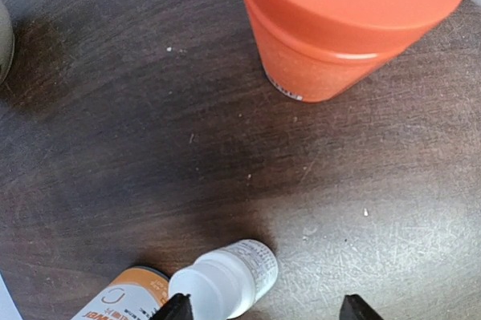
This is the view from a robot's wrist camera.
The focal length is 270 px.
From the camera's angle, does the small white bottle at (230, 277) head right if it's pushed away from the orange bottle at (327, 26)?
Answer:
No.
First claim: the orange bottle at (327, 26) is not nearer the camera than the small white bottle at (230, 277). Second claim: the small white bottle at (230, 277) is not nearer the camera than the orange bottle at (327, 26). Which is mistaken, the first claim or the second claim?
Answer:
The first claim.
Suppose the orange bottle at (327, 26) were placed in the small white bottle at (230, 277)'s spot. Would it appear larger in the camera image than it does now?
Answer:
No.
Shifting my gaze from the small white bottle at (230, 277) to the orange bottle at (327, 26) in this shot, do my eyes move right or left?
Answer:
Right.
